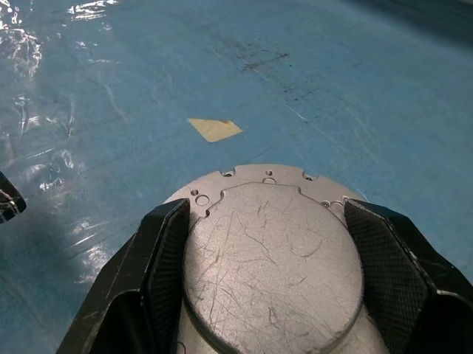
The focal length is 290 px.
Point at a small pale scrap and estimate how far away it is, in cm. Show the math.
Position in the image: (214, 130)
Endpoints: (197, 129), (240, 132)
Apparent span = sqrt((240 - 197)**2 + (132 - 129)**2) = 43 px
True span ~ 2.7 cm
Distance from the camera = focal length * true span / apparent span = 290 * 2.7 / 43 = 18.2 cm
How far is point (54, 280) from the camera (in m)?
0.118
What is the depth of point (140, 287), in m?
0.059
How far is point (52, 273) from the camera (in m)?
0.120
